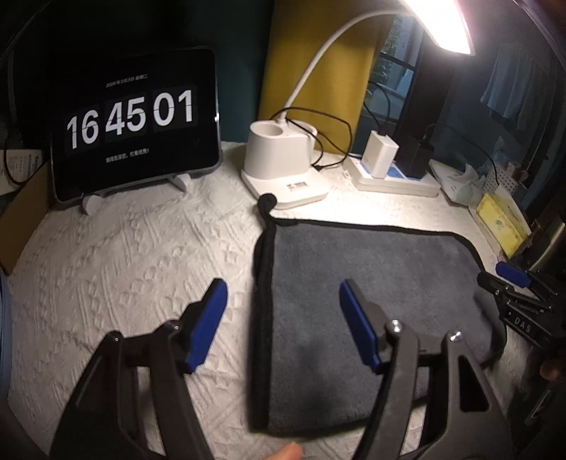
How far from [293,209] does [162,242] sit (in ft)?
0.49

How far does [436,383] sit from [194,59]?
365mm

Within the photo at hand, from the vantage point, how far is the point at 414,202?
311 millimetres

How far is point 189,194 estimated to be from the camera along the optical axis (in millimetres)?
240

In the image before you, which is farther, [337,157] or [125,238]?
[337,157]

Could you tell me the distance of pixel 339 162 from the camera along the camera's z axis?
1.074ft

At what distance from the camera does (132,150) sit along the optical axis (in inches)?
8.26

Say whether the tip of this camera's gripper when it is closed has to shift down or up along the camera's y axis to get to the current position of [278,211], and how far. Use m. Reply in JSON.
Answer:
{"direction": "up", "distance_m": 0.054}

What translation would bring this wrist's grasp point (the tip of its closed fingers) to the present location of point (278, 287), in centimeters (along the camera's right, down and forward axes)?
(-0.2, 1.1, 3.6)

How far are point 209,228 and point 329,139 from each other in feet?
0.76

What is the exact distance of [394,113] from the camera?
0.44m

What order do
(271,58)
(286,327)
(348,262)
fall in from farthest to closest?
(271,58)
(348,262)
(286,327)

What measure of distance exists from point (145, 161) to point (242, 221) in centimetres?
15.0

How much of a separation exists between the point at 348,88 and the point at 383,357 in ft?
0.99

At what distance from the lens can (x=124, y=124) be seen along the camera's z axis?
19.4 centimetres

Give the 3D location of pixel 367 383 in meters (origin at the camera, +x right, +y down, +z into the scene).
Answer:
(0.058, 0.106, 0.112)

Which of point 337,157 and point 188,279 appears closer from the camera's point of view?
point 188,279

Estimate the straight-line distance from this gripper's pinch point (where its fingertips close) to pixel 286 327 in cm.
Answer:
3.6

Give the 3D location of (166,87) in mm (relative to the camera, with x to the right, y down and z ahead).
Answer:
(-147, -178, 203)

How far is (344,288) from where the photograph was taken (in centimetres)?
10.5

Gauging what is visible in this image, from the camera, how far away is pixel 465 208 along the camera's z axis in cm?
33.7

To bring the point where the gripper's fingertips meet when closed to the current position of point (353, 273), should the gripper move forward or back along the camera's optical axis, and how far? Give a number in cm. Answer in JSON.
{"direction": "forward", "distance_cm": 5.8}

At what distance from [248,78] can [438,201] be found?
15.25 inches

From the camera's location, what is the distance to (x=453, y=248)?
0.757 feet

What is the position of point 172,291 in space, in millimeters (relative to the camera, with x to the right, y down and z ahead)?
(-91, 52, 158)

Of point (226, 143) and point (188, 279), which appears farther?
point (226, 143)

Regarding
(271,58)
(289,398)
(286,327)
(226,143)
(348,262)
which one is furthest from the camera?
(226,143)
